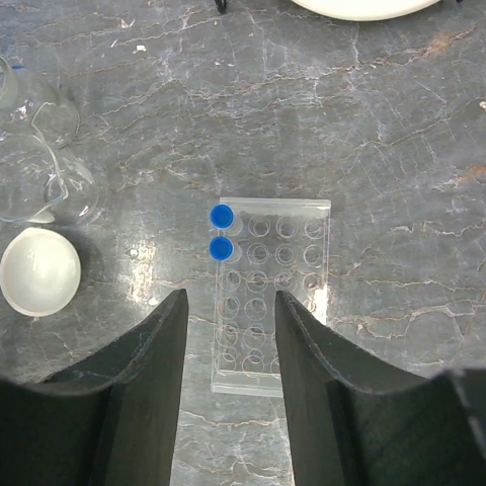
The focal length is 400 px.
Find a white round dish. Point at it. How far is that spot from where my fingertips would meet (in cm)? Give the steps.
Where the fingertips would meet: pixel (230, 299), depth ≈ 14.9 cm
White round dish: pixel (41, 263), depth ≈ 30.1 cm
Forward = object depth − fingertip depth = 30.1 − 14.9 = 15.2 cm
Right of the fingertips ≈ -14.7 cm
Down from the fingertips ≈ -0.6 cm
Straight-line distance = √(forward² + right² + down²) = √(15.2² + (-14.7)² + (-0.6)²) = 21.2 cm
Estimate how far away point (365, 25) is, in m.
0.30
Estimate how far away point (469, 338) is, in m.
0.28
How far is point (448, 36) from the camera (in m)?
0.29
